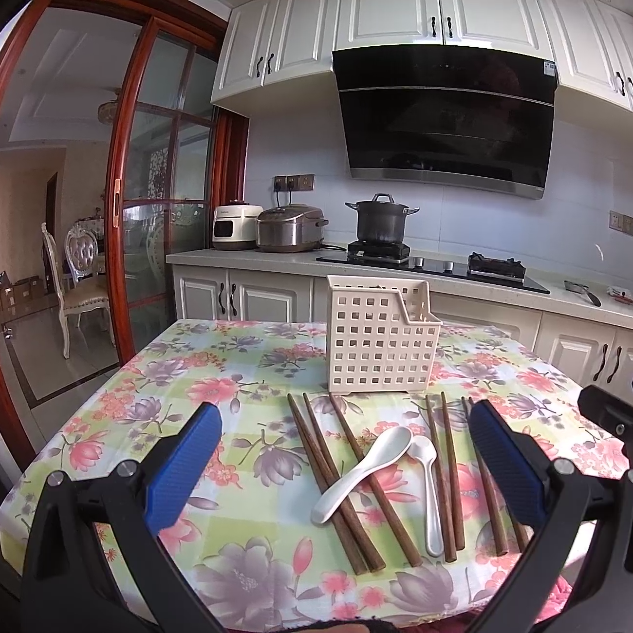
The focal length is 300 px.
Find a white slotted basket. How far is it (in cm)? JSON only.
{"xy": [383, 328], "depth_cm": 37.6}
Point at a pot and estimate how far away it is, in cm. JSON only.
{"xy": [381, 220], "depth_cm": 107.8}
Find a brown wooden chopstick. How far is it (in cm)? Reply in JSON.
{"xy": [445, 517], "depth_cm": 20.4}
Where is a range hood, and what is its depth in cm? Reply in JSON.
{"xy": [445, 115], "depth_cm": 96.5}
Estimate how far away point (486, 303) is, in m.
0.818
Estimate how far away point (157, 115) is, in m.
1.040
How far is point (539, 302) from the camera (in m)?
0.737
